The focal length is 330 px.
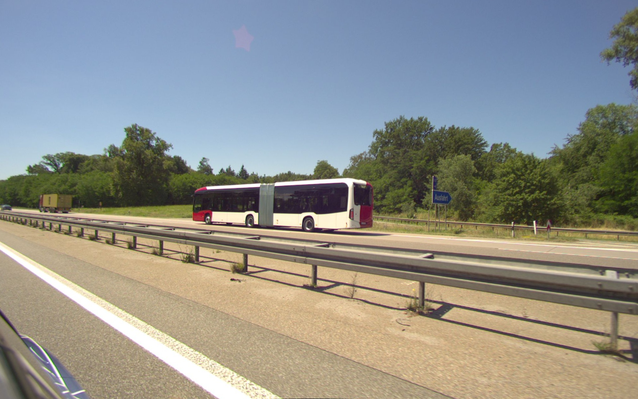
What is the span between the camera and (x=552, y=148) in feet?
176

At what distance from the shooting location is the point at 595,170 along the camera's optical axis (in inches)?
1787

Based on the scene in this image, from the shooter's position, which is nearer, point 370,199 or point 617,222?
point 370,199

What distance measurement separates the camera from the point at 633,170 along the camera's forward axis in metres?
42.0

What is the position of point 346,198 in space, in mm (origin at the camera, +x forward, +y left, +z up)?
(22496, -2207, 10)

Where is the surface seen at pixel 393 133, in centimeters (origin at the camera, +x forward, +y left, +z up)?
(7921, -1894, 1498)

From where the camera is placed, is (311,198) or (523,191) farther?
(523,191)

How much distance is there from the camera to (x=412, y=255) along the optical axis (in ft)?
33.9

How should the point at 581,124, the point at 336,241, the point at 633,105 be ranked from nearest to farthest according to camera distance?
the point at 336,241, the point at 581,124, the point at 633,105

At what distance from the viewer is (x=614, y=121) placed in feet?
187

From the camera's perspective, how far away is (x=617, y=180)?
43.3 metres

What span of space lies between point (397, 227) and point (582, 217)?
3125 centimetres

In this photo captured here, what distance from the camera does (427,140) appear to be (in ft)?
239

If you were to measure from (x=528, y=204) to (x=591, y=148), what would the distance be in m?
26.7

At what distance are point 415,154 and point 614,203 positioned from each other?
125ft

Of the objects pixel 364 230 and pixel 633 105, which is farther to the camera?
pixel 633 105

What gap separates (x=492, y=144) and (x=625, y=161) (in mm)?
36627

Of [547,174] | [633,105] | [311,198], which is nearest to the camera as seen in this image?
[311,198]

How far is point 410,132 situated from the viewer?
7848 cm

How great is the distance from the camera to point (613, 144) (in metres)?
48.8

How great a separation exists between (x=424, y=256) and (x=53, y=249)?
12.0 meters

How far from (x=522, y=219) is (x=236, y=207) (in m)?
29.1

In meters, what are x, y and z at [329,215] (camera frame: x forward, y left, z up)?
(20.36, -0.94, -1.04)
